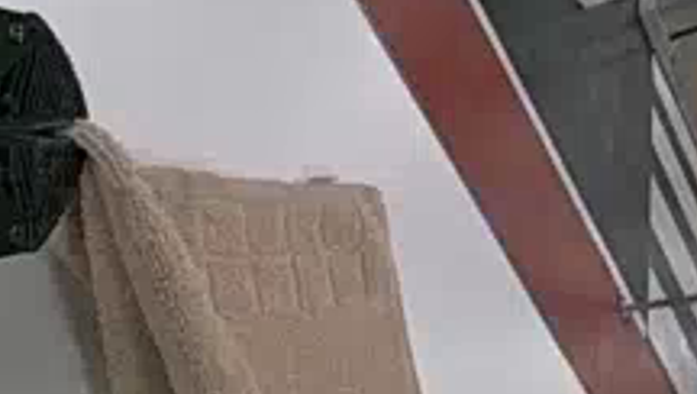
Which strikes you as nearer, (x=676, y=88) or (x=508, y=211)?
(x=508, y=211)

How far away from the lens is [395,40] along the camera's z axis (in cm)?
232.3

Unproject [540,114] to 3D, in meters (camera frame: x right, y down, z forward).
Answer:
(0.902, -0.393, 3.317)

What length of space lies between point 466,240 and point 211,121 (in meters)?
0.251

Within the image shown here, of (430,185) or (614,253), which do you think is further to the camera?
(614,253)

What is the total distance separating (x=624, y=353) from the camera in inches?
134.18

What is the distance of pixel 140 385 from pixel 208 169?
114 mm

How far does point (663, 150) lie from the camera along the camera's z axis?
5.331 metres

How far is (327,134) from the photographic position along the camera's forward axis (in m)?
0.426

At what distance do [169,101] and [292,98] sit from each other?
3.62 inches

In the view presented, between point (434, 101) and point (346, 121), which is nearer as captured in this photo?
point (346, 121)

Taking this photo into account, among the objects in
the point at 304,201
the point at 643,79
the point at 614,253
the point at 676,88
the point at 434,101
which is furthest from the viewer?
the point at 676,88

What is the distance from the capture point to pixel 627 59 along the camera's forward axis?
5.188 meters

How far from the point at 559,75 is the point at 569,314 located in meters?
1.387

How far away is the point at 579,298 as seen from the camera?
3.102 meters

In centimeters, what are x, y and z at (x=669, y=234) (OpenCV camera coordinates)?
(210.9, 23.6, 471.9)

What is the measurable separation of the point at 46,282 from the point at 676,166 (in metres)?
5.891

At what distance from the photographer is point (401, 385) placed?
40.4 centimetres

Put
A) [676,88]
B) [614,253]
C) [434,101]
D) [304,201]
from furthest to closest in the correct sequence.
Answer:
[676,88], [614,253], [434,101], [304,201]

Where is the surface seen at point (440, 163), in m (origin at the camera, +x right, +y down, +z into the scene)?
(0.068, -0.026, 0.526)

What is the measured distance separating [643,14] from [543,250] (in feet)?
13.635

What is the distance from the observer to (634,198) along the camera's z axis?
4.291m

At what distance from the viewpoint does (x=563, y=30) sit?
13.122 ft
